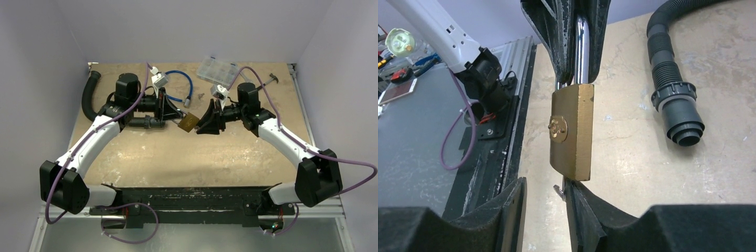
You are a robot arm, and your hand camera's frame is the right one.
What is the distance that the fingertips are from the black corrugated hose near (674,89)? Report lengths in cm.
It's 30.9 centimetres.
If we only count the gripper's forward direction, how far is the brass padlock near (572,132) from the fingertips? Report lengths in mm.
The brass padlock near (572,132): 7 millimetres.
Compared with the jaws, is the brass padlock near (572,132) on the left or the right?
Right, that's it.
